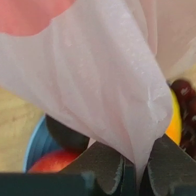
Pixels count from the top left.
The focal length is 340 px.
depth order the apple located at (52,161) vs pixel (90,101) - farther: apple located at (52,161)
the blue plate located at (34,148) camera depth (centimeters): 35.1
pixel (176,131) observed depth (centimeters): 27.7
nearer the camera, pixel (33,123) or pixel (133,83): pixel (133,83)
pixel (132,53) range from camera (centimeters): 10.9
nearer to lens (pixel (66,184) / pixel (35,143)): pixel (66,184)
